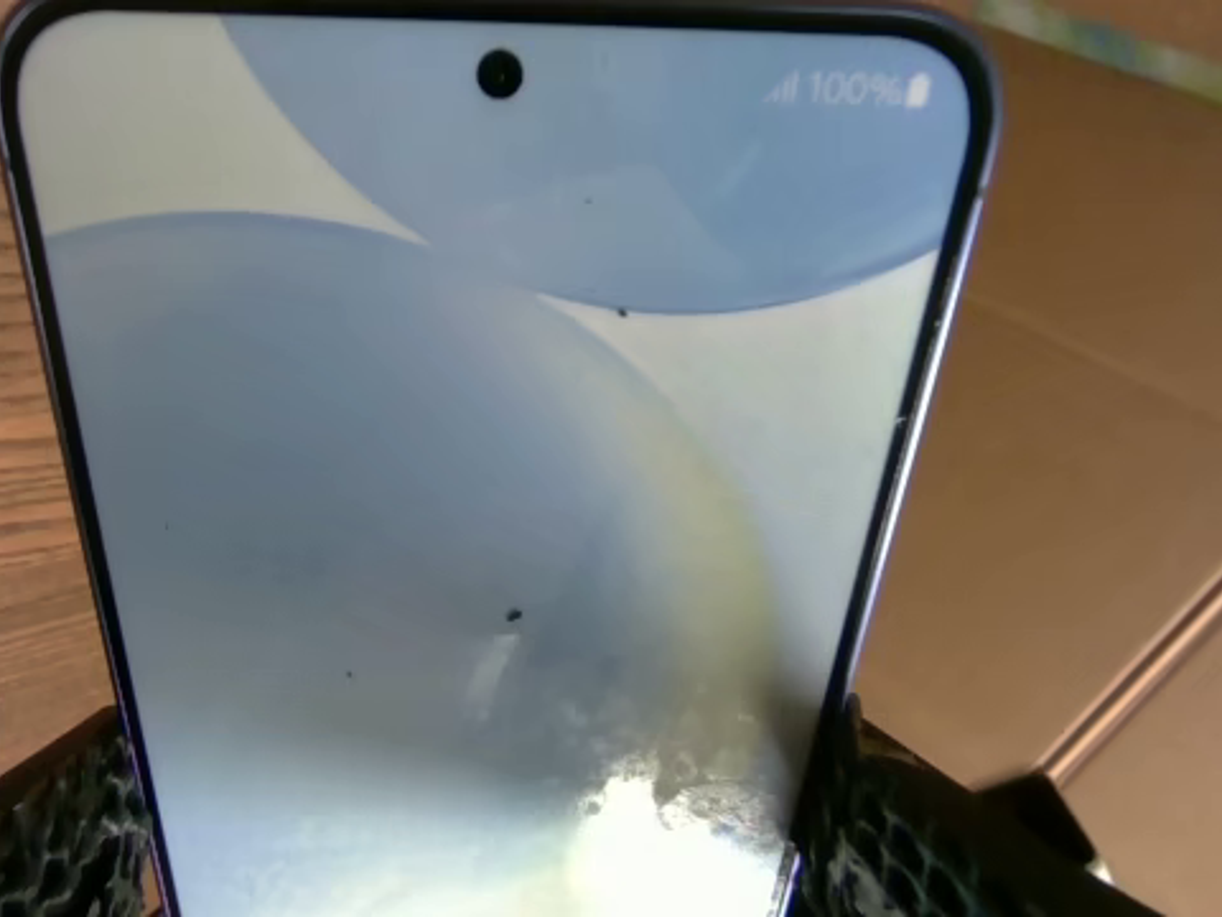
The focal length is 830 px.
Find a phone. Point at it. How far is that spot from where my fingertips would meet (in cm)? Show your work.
Where the fingertips would meet: pixel (488, 753), depth: about 9.5 cm
Phone: pixel (495, 485), depth: about 7.5 cm
Ahead = object depth - fingertip depth = 7.5 - 9.5 = -2.0 cm
Right of the fingertips: about 0.1 cm
Down from the fingertips: about -3.1 cm
Straight-line distance = sqrt(ahead^2 + right^2 + down^2) = sqrt((-2.0)^2 + 0.1^2 + (-3.1)^2) = 3.7 cm
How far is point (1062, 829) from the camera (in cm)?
30.6
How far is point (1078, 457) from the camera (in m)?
0.739
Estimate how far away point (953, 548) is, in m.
0.802
